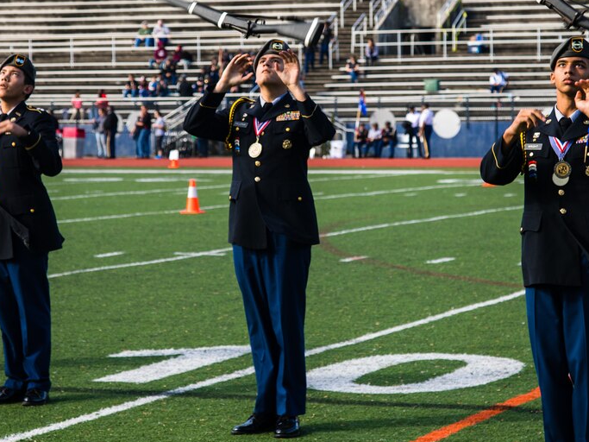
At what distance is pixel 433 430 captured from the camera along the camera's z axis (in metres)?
6.63

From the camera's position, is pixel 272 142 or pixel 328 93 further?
pixel 328 93

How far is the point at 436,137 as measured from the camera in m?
34.9

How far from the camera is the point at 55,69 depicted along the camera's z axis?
1641 inches

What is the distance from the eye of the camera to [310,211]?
6.65 metres

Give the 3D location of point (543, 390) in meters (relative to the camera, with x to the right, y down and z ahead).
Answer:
(1.00, 0.68, 5.60)

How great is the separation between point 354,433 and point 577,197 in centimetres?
172

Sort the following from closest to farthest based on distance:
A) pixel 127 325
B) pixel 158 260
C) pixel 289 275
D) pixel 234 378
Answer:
pixel 289 275
pixel 234 378
pixel 127 325
pixel 158 260

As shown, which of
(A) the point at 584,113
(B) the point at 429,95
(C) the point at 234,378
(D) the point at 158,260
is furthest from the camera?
(B) the point at 429,95

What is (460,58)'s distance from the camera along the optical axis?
125ft

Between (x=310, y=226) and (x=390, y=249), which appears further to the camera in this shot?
(x=390, y=249)

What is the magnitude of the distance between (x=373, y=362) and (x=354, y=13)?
33.5 m

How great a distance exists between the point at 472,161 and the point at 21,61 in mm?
26879

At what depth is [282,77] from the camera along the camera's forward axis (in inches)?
255

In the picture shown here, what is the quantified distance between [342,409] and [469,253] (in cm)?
700

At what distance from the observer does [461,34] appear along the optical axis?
131 feet

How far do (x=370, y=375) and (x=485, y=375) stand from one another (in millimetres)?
649

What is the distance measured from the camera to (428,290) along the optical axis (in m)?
11.3

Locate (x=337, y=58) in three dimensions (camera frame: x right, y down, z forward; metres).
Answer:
(1.25, -4.71, 39.72)

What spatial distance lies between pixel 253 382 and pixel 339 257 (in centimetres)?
587

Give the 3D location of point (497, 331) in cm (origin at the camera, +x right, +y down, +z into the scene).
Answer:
(136, 74, 934)

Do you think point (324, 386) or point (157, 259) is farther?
point (157, 259)

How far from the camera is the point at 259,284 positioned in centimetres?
664
